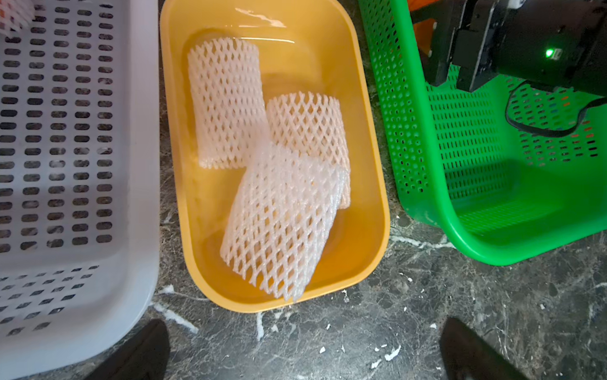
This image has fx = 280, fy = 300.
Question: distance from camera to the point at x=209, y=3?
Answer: 0.228 m

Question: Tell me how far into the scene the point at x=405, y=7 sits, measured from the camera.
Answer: 0.229 m

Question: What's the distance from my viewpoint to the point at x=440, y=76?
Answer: 0.243 m

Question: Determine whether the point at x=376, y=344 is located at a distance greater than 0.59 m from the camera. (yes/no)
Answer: no

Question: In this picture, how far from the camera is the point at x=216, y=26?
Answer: 0.252 m

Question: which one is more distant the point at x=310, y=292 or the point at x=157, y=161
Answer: the point at x=310, y=292

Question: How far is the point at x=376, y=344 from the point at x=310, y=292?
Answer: 0.132 m

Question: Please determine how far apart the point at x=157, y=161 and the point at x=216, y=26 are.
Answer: 0.162 m

